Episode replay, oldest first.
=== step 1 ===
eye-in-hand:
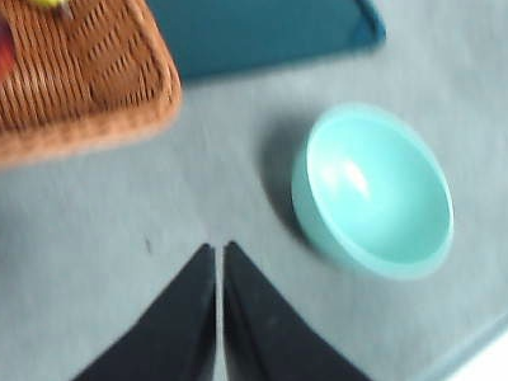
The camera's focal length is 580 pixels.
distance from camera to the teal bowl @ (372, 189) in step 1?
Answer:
465 mm.
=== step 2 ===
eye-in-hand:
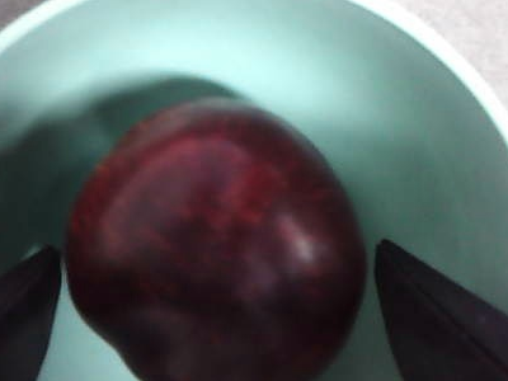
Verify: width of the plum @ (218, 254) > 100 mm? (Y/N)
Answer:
N.
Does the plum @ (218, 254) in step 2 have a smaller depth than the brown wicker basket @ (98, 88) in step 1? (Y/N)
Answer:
Y.
